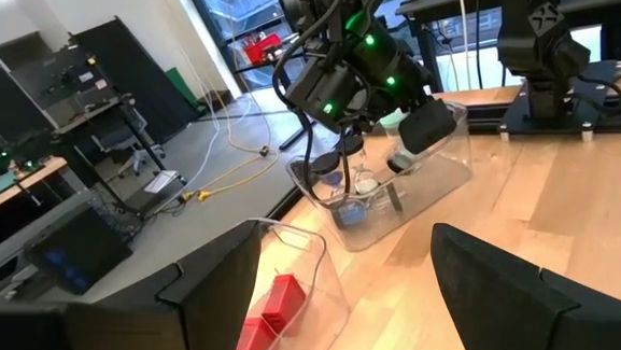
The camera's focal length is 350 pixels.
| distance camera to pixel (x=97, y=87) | 115.6in. |
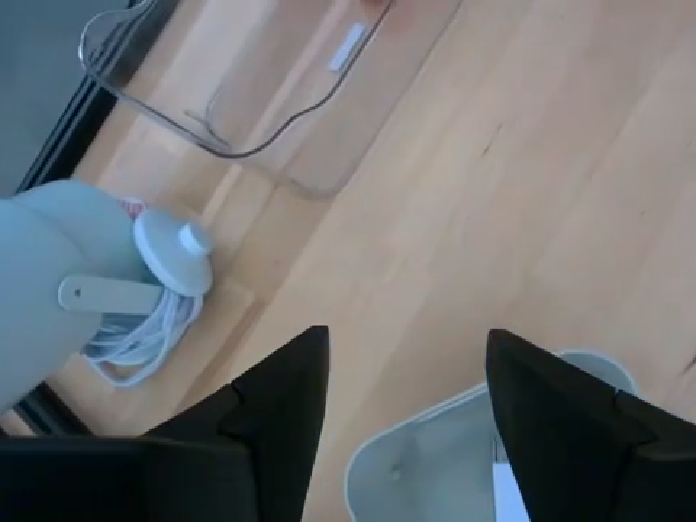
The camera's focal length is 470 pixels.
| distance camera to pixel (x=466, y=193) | 12.1in. |
